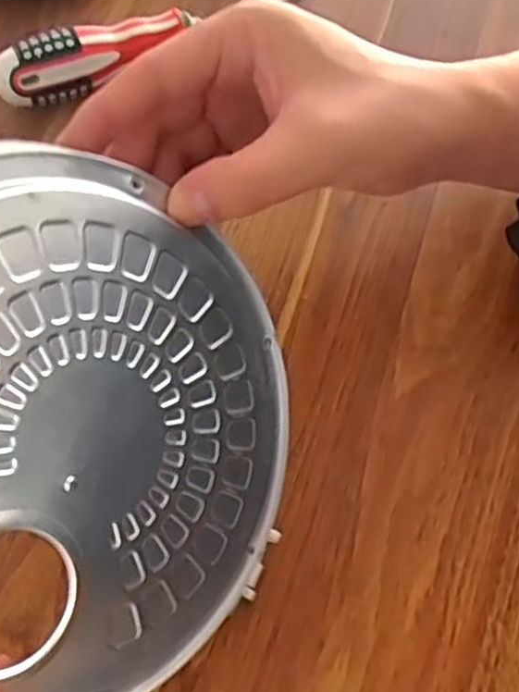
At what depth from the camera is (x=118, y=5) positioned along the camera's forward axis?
46.1cm

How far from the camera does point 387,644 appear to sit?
30.7 cm

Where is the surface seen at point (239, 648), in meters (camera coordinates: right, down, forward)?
(-0.009, 0.129, 0.306)

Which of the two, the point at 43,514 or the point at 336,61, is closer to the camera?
the point at 43,514

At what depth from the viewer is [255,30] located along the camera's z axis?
0.255 m

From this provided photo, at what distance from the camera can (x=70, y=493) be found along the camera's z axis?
0.226m

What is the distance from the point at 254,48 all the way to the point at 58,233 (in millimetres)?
100

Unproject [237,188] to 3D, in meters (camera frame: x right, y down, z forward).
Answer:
(-0.008, -0.055, 0.251)

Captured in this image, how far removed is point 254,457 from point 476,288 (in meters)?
0.158

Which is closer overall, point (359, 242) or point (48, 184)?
point (48, 184)

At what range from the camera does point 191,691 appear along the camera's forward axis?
11.85 inches

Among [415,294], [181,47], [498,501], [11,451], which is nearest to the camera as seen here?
[11,451]

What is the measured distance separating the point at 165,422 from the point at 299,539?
103 millimetres

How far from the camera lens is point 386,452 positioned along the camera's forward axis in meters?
0.338

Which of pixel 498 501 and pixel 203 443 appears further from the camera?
pixel 498 501

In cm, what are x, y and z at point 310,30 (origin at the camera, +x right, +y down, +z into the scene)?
(1.9, -11.5, 26.2)

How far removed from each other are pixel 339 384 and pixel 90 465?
15.1 centimetres

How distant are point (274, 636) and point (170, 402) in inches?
4.79

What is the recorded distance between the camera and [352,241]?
0.381 metres

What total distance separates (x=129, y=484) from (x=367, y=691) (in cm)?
14.3

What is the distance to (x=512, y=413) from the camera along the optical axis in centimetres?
34.4

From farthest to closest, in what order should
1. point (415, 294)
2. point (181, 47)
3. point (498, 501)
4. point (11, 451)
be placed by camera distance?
point (415, 294) → point (498, 501) → point (181, 47) → point (11, 451)

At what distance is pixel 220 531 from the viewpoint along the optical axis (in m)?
0.270
